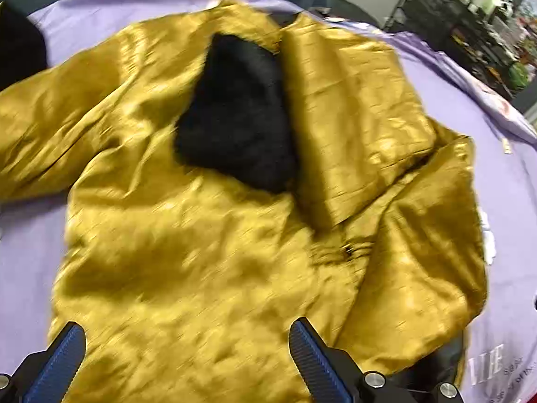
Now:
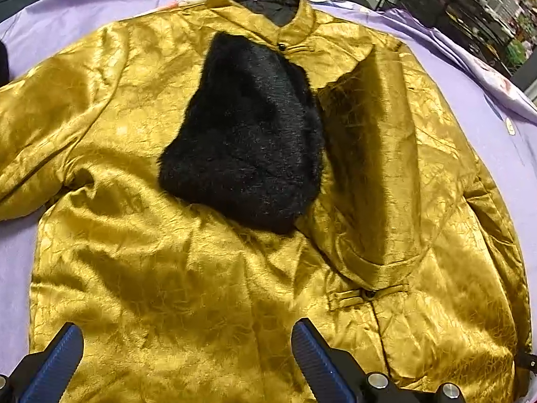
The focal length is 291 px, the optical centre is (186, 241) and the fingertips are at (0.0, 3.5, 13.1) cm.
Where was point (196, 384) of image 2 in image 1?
[190, 336]
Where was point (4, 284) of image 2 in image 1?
[37, 260]
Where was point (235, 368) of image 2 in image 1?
[227, 319]
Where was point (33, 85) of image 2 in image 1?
[73, 69]
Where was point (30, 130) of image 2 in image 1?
[70, 108]
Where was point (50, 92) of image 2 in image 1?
[91, 77]
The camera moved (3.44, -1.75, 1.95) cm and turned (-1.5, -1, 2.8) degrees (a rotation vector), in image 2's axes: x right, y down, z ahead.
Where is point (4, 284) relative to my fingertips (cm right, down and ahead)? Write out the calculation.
Same point in image 1: (37, 260)
Lens distortion: too large to triangulate
Estimated depth ≈ 20.5 cm
Right of the camera ≈ -15.2 cm
Down from the camera ≈ 3.6 cm
Offset = (right, down, depth) - fingertips = (-15.2, 3.6, 20.5) - (0.0, 3.5, 13.1) = (-15.2, 0.1, 7.4) cm
Between the fingers? no
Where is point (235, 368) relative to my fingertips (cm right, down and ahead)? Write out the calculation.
Same point in image 1: (227, 319)
Lens distortion: too large to triangulate
Estimated depth ≈ 17.1 cm
Right of the camera ≈ 3.1 cm
Down from the camera ≈ 8.1 cm
Offset = (right, down, depth) - fingertips = (3.1, 8.1, 17.1) - (0.0, 3.5, 13.1) = (3.1, 4.6, 4.0) cm
Between the fingers? no
